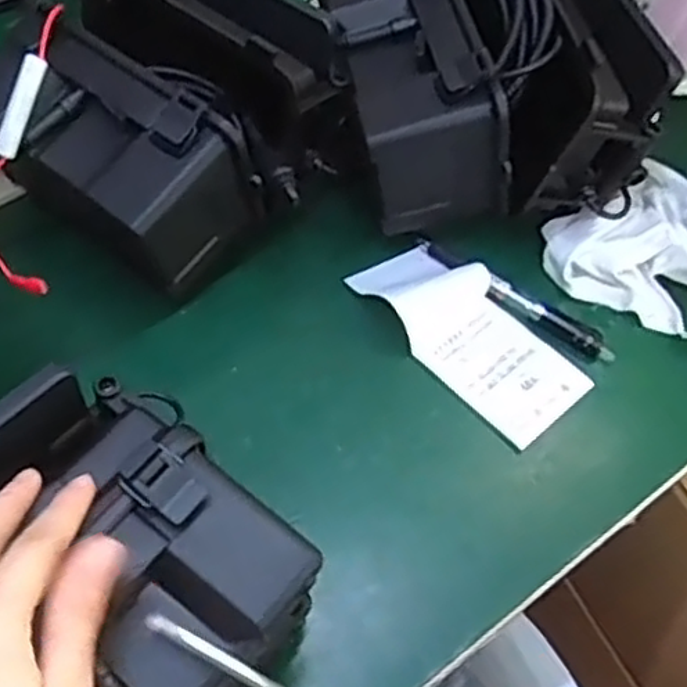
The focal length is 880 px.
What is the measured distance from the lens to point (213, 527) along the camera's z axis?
0.358 meters

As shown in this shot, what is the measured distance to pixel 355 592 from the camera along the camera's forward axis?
0.454 meters

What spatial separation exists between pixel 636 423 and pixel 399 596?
180mm

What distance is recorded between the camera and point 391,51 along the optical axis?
537 millimetres

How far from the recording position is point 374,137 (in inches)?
19.55

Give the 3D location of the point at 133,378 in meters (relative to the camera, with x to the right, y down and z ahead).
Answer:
(-0.126, 0.021, 0.514)

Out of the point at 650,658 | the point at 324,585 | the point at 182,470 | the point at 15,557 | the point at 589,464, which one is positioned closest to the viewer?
the point at 15,557

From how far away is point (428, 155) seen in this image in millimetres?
510

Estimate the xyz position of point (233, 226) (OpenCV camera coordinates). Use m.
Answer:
(-0.067, -0.070, 0.524)

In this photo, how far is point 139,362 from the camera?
517mm

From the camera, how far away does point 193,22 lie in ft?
1.696

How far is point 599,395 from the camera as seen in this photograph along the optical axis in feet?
1.730

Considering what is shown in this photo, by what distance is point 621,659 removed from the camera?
2.919 feet

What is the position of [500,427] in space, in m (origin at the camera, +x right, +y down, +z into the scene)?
(0.088, 0.049, 0.511)

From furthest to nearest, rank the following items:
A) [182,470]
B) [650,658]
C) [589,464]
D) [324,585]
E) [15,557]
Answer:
[650,658], [589,464], [324,585], [182,470], [15,557]

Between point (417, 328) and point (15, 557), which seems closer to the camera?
point (15, 557)

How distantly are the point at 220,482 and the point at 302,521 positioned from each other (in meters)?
0.115

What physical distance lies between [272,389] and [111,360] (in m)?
0.101

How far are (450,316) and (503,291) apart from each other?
0.037 metres

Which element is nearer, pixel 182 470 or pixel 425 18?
pixel 182 470

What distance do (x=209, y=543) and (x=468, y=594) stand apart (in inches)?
6.41

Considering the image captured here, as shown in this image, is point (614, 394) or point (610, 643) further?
point (610, 643)

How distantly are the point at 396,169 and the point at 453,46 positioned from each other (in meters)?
0.076
